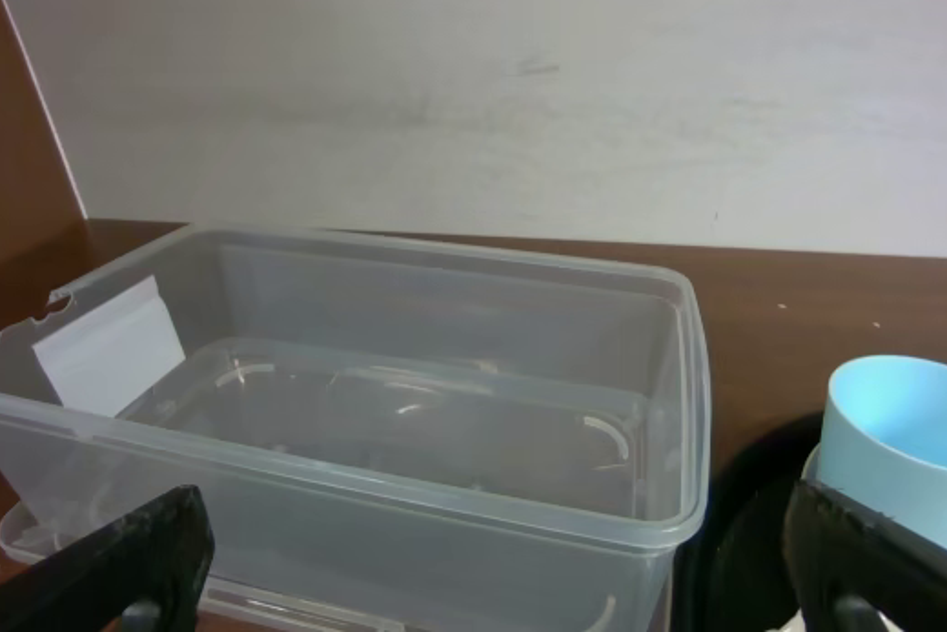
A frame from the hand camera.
Query: Sliding the camera sideways to get the blue cup out of the shot quickest, which way should it move, left or right?
1) right
2) left
Result: 2) left
Query: From the camera's view, which way should the gripper move to reach the blue cup: right or left?
1) right
2) left
Result: 1) right
